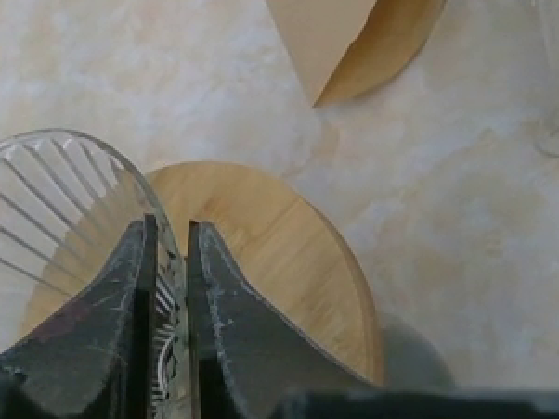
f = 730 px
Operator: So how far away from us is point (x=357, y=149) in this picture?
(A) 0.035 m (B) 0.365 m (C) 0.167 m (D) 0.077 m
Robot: B
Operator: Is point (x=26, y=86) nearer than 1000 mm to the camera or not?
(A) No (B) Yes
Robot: B
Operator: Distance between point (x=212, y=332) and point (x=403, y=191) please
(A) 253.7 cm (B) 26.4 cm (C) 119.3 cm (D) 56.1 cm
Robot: B
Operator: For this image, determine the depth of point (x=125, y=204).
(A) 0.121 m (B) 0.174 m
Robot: B
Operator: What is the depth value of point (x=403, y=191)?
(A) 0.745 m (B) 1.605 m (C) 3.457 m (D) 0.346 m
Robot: D
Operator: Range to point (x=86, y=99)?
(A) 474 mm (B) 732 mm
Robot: A
